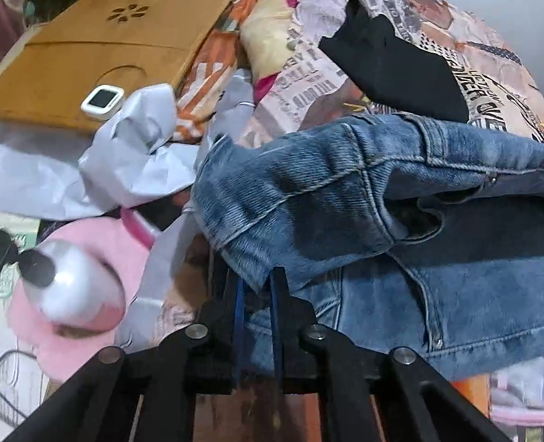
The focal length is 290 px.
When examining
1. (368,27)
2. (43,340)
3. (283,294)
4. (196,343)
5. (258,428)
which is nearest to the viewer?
(196,343)

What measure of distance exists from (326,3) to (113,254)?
537 mm

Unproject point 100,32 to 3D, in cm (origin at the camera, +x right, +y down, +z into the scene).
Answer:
(-26.8, -29.6, 31.5)

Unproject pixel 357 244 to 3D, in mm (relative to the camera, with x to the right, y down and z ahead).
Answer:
(41, 11, 130)

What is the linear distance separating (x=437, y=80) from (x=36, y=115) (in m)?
0.607

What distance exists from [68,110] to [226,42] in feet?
0.963

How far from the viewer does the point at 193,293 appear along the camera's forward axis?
0.647 feet

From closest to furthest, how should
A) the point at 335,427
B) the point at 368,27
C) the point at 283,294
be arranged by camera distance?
1. the point at 335,427
2. the point at 283,294
3. the point at 368,27

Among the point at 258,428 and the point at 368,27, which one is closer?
the point at 258,428

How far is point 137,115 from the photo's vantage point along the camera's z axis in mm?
235

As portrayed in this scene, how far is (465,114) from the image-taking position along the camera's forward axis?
350 mm

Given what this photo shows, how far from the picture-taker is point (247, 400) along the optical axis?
5.64 inches

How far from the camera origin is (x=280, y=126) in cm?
26.4

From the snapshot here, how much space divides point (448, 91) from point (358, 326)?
43.4cm

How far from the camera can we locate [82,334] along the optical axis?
0.228 meters

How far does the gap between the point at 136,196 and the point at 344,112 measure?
23.6 centimetres

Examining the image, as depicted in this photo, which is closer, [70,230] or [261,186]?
[261,186]

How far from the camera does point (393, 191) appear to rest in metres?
0.125

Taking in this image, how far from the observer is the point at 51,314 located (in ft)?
0.523

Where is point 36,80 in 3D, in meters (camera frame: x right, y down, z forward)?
(-0.329, -0.193, 0.257)

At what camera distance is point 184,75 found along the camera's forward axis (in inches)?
12.52

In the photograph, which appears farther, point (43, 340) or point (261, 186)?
point (43, 340)

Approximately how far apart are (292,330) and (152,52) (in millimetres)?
386
